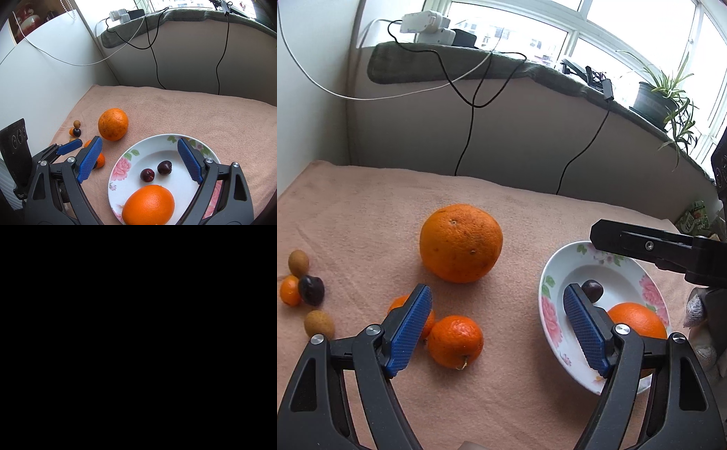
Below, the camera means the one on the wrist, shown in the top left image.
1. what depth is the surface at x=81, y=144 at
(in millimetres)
The camera is 183 mm from the surface at x=81, y=144.
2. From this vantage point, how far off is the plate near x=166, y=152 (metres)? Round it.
I'd say 0.16 m.
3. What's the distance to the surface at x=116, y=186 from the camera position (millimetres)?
The depth is 139 mm.
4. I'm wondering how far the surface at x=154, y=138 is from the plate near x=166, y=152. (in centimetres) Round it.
They're about 3 cm apart.
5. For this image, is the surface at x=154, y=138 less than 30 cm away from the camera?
Yes
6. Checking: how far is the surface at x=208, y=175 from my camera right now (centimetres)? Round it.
5 cm or so.
